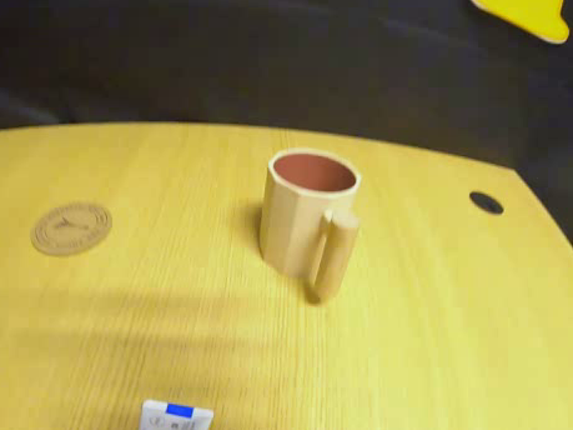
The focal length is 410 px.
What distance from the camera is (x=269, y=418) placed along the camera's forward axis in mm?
254

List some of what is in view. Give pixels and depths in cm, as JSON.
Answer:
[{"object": "table", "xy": [443, 378], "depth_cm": 30.1}, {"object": "cup", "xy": [307, 220], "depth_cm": 33.9}]

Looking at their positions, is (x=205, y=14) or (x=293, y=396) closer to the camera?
(x=293, y=396)

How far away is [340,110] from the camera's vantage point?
1.982 ft

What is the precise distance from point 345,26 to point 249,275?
0.395m

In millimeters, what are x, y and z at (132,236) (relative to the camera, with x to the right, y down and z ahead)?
(-159, 24, 398)

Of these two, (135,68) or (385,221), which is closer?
(385,221)

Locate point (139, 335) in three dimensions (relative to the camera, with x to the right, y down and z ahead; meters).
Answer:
(-0.118, 0.110, 0.296)

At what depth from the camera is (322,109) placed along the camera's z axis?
1.981ft

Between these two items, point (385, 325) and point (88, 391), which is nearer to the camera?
point (88, 391)

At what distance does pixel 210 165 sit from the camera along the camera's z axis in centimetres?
53.7

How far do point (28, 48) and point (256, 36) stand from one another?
33.2cm

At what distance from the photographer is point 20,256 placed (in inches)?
13.89

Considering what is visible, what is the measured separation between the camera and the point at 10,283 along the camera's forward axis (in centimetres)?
32.1

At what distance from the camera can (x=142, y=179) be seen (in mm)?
496

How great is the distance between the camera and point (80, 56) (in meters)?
0.498

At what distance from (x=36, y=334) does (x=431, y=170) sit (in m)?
0.582

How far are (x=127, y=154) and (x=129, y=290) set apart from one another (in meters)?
0.295
